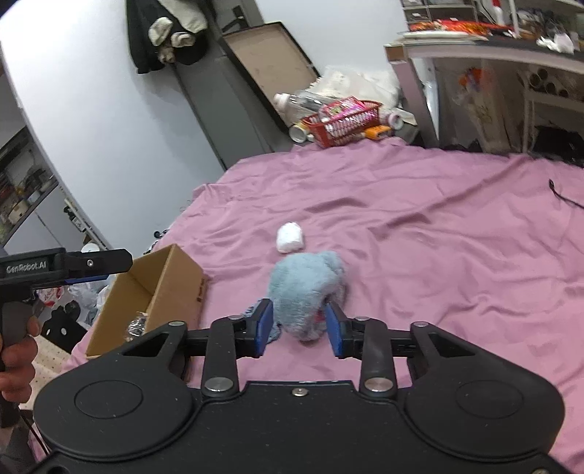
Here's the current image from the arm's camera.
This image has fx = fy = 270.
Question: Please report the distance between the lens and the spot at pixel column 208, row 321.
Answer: 15.3 inches

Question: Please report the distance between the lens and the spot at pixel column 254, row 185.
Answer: 24.8 inches

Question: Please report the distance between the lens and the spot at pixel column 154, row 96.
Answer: 51.1 inches

